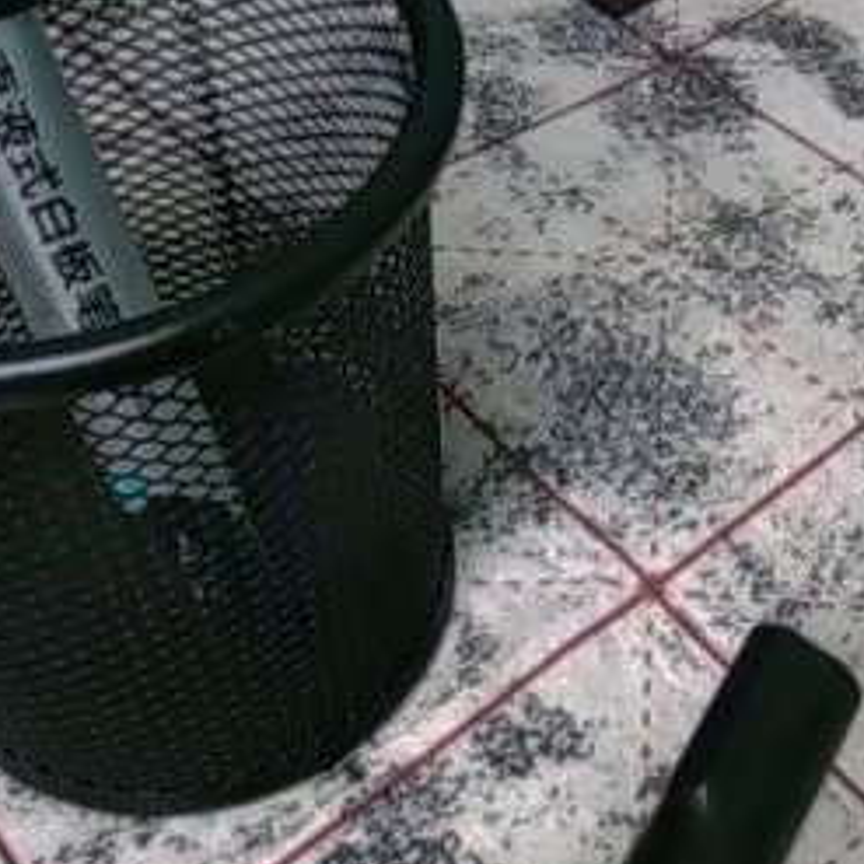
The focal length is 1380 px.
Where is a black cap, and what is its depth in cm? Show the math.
Position in the image: (704, 858)
Edges: (680, 757), (803, 822)
Apparent size = sqrt((803 - 680)^2 + (822 - 757)^2) = 139 px
Real size: about 1.9 cm
Distance from the camera = focal length * real size / apparent size = 1380 * 1.9 / 139 = 18.9 cm
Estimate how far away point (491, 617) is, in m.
0.218
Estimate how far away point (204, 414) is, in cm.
13.6
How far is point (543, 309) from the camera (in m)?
0.256
